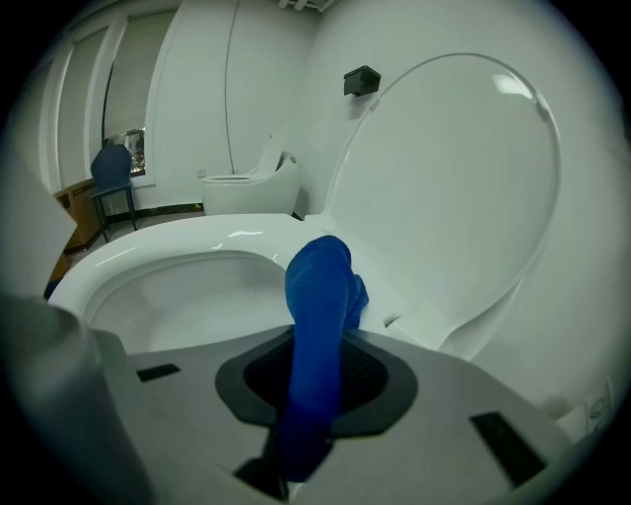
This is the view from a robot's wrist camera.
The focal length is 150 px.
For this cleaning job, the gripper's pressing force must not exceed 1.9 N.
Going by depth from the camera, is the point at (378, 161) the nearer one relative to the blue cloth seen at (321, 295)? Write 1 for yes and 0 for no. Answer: 0
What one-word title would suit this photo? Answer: Bathroom
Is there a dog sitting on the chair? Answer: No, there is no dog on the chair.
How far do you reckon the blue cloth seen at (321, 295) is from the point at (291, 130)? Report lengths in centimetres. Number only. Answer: 191.0
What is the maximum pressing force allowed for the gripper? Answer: 1.9 N
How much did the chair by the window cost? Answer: Can't tell from the photo
